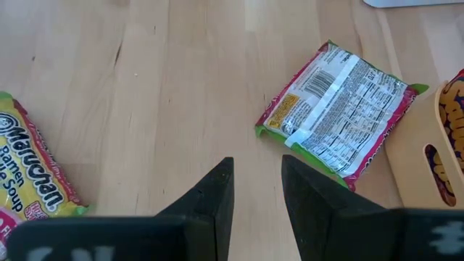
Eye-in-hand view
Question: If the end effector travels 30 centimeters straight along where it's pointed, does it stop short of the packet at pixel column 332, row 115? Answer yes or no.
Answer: No.

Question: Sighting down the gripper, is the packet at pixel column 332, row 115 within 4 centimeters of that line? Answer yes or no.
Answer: No.

